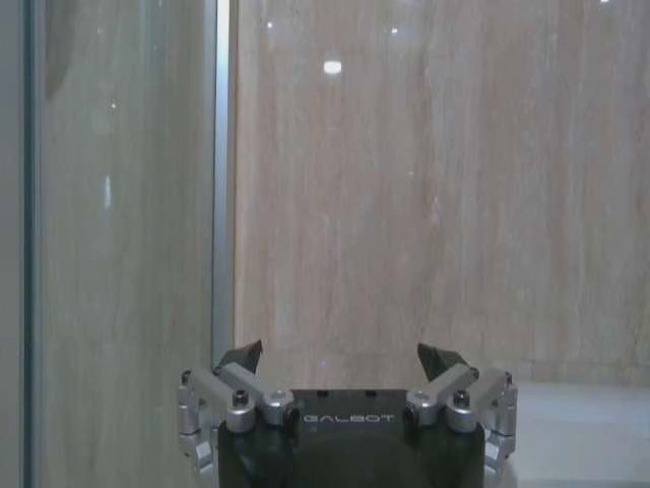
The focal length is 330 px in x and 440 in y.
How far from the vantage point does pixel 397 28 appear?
58.0 centimetres

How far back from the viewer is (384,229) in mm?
575

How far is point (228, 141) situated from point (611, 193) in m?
0.680

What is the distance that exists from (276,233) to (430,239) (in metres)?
0.272

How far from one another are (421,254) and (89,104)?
649mm

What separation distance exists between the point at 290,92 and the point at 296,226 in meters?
0.181

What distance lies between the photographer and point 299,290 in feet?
1.836

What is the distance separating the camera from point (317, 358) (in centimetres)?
55.8

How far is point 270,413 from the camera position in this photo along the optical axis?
4.55 inches

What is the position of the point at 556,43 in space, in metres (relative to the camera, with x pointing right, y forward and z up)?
(0.409, 0.566, 0.279)

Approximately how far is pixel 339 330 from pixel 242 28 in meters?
0.439

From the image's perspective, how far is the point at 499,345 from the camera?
0.564 metres

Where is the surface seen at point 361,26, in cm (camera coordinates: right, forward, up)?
(6.3, 58.1, 30.4)

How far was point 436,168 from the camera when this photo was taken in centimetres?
57.4

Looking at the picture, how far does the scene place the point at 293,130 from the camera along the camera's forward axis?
0.574 meters

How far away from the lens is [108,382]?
61.5 cm

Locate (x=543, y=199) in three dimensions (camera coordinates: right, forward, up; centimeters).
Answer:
(38.6, 56.9, 7.0)
